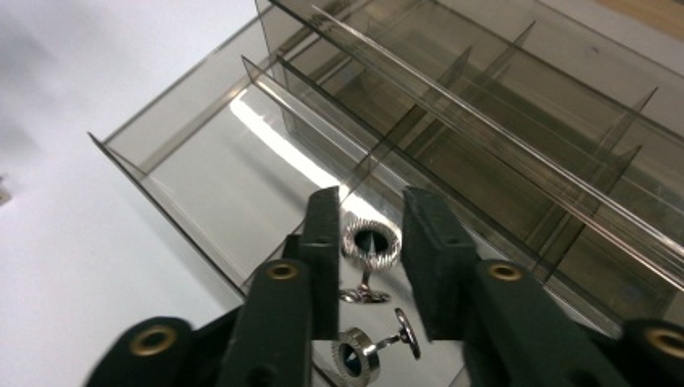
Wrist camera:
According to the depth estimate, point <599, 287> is 18.6 cm from the camera.
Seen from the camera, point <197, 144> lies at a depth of 23.2 cm.
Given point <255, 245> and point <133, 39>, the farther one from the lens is point <133, 39>.
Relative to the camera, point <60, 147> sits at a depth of 23.3 cm.
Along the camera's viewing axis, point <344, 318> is 18.7 cm out.
